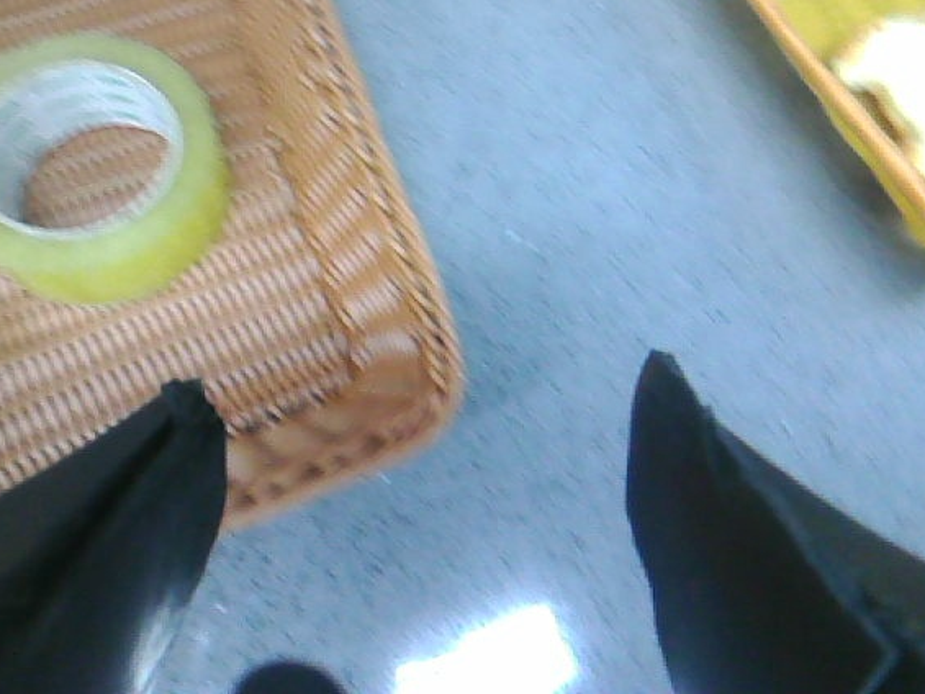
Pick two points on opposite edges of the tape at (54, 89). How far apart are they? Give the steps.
Real size: about 11.3 cm
Opposite edges: (51, 40), (104, 302)
Size in the image = sqrt((104 - 51)^2 + (302 - 40)^2) = 267 px
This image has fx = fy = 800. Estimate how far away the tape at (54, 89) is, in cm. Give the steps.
Depth = focal length * real size / size in the image = 800 * 11.3 / 267 = 33.9 cm
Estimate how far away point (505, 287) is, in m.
0.389
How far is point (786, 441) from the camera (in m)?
0.376
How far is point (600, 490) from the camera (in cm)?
36.0
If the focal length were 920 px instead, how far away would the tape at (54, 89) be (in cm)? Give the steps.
Depth = focal length * real size / size in the image = 920 * 11.3 / 267 = 38.9 cm
